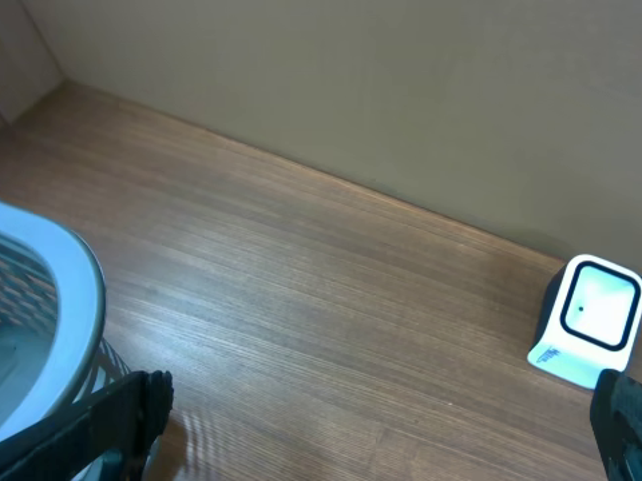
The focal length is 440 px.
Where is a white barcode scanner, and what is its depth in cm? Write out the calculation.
Pixel: (594, 301)
Edge pixels: (571, 382), (605, 261)
Size in pixels = √((605 − 571)² + (382 − 261)²) = 126 px
True size ≈ 14.1 cm
Distance = focal length × true size ÷ size in pixels = 440 × 14.1 ÷ 126 = 49.2 cm
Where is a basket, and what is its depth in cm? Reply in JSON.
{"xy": [32, 358], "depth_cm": 42.8}
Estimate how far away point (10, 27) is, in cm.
56.6
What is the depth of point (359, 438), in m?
0.439
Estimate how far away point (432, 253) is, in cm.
56.6
